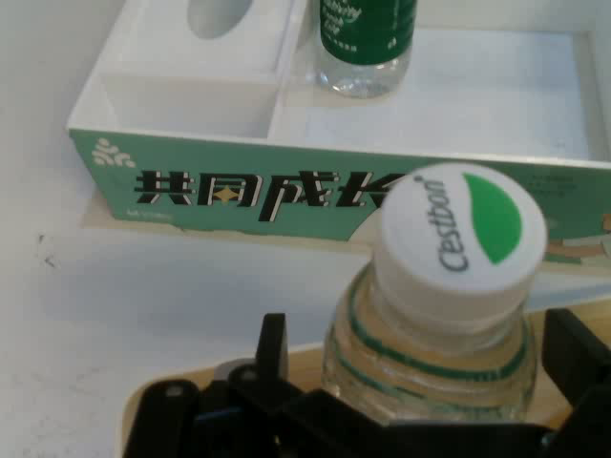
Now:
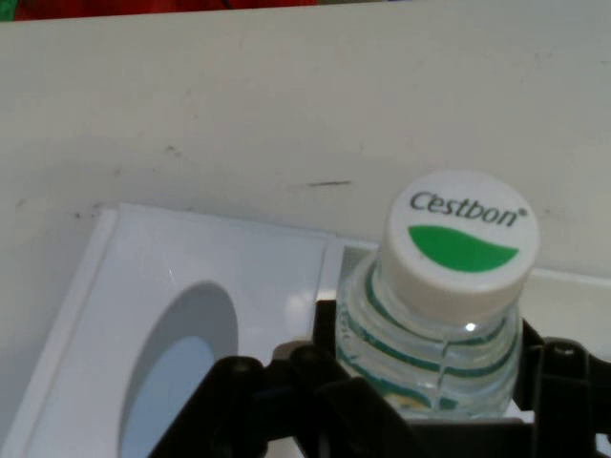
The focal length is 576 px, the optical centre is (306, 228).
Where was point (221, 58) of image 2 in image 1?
out of view
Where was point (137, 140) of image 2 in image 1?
out of view
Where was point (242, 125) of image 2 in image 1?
out of view
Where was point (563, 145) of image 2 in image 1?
out of view
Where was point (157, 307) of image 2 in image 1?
out of view
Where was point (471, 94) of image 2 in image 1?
out of view
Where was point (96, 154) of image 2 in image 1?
out of view
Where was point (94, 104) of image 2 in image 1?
out of view
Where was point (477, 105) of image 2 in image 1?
out of view
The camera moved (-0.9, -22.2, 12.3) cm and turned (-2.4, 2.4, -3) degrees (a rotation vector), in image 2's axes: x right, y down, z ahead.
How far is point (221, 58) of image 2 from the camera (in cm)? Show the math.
Match in image 1: out of view, so can't triangulate
Depth by eye ~ 42.1 cm
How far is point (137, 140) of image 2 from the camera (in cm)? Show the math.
Match in image 1: out of view, so can't triangulate
Depth by eye ~ 38.3 cm
